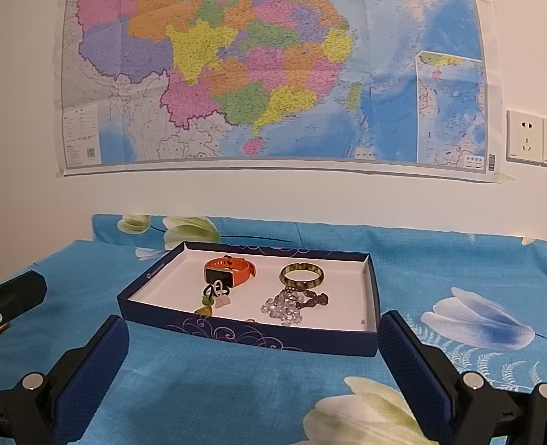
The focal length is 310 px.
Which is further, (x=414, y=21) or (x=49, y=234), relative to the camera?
(x=49, y=234)

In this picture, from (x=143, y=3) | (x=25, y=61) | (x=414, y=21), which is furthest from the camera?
(x=25, y=61)

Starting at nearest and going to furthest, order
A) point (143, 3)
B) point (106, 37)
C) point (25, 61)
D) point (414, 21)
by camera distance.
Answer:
1. point (414, 21)
2. point (143, 3)
3. point (106, 37)
4. point (25, 61)

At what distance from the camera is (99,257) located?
19.46 inches

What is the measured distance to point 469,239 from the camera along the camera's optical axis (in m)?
0.454

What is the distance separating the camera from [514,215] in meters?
0.435

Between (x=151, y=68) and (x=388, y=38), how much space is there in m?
0.435

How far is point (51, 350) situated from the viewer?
0.255 m

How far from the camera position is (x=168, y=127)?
538 mm

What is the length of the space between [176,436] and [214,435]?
0.098 feet

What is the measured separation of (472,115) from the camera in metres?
0.411

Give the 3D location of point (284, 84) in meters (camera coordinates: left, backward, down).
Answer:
(-0.020, -0.469, -0.226)

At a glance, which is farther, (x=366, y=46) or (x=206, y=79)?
(x=206, y=79)

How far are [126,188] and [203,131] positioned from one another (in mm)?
222

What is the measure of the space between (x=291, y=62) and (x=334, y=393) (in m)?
0.464

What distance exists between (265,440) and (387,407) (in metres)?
0.103

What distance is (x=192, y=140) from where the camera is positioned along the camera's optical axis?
1.756 feet

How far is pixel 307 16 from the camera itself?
1.386 feet

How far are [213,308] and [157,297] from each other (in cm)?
8.3

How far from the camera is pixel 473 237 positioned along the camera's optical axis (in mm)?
454

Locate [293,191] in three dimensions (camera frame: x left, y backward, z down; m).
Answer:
(-0.034, -0.522, -0.053)

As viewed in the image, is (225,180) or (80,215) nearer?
(225,180)

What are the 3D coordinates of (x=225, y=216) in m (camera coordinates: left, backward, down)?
(0.088, -0.563, -0.010)
